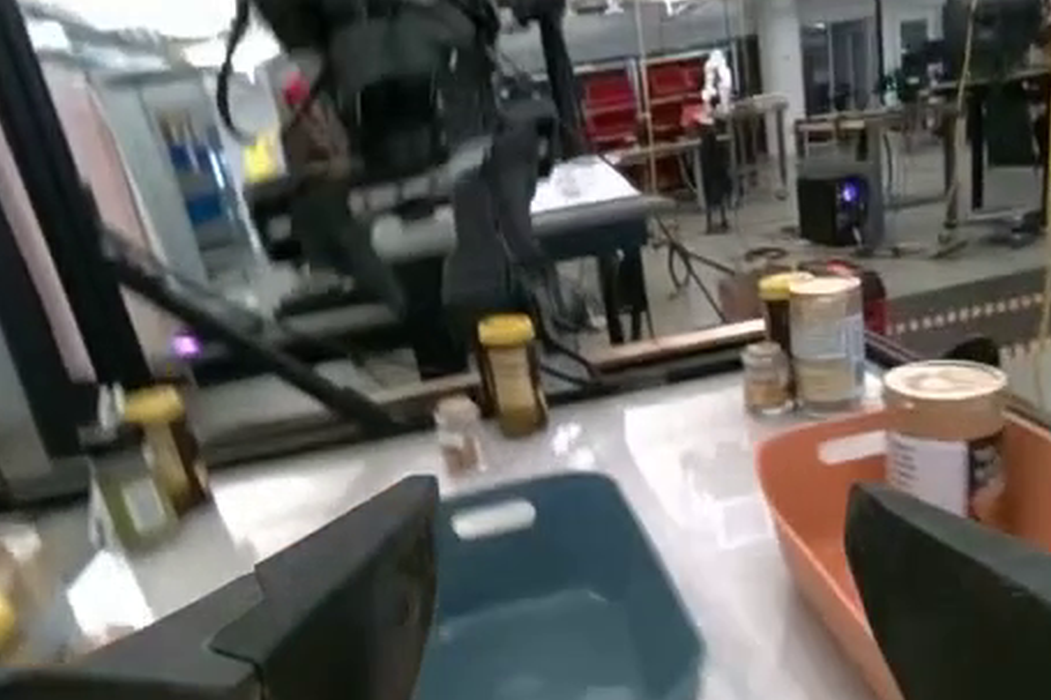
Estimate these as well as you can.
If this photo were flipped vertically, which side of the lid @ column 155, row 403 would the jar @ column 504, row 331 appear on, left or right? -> right
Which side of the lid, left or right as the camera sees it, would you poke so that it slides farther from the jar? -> right
